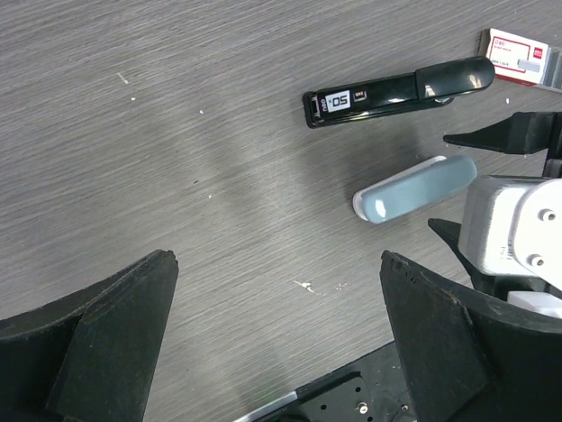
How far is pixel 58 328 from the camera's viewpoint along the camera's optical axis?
71mm

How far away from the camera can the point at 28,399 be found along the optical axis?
6.4cm

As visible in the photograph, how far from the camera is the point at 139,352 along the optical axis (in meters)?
0.110

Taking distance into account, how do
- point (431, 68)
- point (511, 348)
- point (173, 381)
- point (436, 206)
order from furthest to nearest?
1. point (436, 206)
2. point (173, 381)
3. point (431, 68)
4. point (511, 348)

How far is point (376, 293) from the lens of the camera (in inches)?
14.21

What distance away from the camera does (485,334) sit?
7.2 cm

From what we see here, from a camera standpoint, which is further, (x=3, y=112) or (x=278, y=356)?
(x=278, y=356)

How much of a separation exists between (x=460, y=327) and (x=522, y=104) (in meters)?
0.374

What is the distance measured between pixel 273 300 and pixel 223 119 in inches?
6.85

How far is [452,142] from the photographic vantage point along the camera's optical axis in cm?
28.0

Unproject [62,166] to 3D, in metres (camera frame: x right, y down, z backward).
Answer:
(-0.179, -0.037, -0.289)

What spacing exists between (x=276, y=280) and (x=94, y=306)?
259 mm

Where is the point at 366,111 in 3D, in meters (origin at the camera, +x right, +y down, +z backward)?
(0.070, -0.081, -0.288)

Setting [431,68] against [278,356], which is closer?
[431,68]

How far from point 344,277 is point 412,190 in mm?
109

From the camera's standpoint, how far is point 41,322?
7.4cm

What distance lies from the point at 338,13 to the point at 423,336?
0.298m

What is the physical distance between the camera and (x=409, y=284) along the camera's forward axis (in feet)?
0.377

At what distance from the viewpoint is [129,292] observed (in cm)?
10.3

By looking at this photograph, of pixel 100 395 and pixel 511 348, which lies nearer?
pixel 511 348

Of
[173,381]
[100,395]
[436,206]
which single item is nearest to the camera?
[100,395]

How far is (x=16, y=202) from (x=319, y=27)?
294 mm

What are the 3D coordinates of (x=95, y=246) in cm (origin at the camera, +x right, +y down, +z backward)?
(-16.0, 3.1, -30.3)
